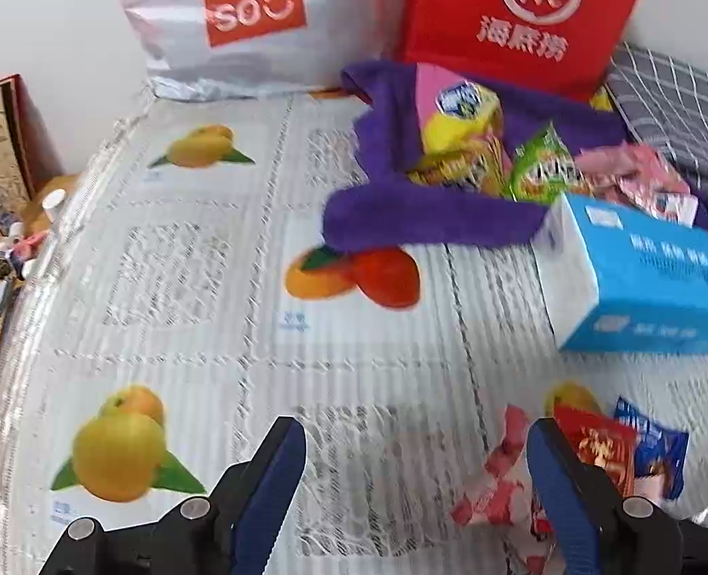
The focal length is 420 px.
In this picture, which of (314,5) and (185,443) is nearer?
(185,443)

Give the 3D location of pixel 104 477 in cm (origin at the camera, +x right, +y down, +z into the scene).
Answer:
(-13.1, 9.1, 16.9)

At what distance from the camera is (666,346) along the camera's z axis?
0.754 feet

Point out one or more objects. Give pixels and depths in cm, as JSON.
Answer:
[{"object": "blue tissue pack", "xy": [642, 280], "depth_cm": 20.2}, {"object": "folded grey checked cloth", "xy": [689, 125], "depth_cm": 39.1}, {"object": "purple towel", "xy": [417, 212], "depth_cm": 26.3}, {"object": "table", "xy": [185, 280], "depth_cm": 24.6}]

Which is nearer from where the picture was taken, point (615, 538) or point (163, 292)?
point (615, 538)

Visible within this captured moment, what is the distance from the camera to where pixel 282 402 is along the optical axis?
8.10 inches

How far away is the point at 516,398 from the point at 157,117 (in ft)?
1.286

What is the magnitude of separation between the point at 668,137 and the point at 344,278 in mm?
398

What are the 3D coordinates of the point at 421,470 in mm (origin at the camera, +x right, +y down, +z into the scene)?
(31, 89, 188)

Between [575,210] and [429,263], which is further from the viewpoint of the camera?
[429,263]

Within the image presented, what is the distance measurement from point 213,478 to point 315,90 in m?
0.361

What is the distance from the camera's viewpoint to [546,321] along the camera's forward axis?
0.820 feet

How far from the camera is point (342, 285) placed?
0.830 ft

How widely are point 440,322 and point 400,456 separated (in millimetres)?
85

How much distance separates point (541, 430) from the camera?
9.8cm

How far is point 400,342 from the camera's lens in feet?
0.763

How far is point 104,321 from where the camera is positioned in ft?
0.734

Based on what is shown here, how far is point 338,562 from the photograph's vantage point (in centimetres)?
15.8
